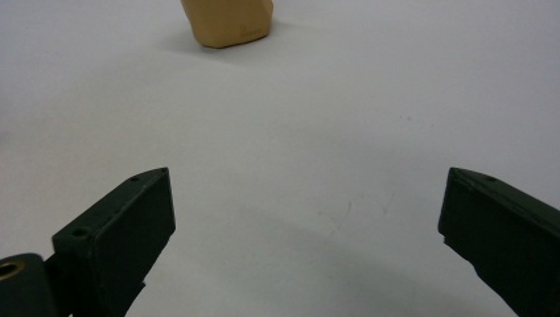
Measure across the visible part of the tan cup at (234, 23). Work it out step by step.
Physical size ~ 7.0 cm
Edges: (190, 23), (270, 23)
Size in the image = 270 - 190 = 80 px
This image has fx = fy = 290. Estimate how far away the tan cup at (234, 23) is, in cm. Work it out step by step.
Depth = focal length * physical size / size in the image = 290 * 7.0 / 80 = 25.4 cm
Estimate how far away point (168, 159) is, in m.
0.188
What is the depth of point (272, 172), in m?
0.173
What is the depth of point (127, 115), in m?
0.220
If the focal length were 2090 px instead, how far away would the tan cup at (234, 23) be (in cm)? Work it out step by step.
Depth = focal length * physical size / size in the image = 2090 * 7.0 / 80 = 182.9 cm
